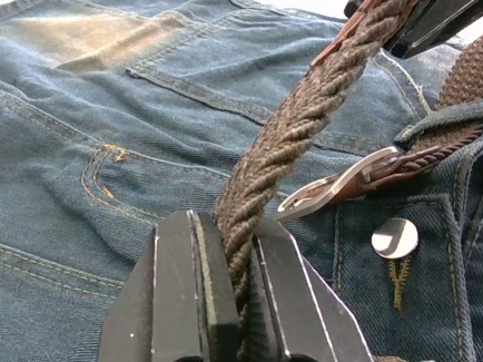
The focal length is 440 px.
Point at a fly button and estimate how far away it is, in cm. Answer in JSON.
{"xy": [395, 237], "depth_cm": 16.3}
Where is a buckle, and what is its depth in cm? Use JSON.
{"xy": [351, 183], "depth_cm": 17.5}
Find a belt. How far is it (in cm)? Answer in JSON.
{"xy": [288, 138], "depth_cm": 7.7}
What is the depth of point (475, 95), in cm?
19.6
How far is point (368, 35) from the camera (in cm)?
8.4
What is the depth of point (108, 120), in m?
0.270
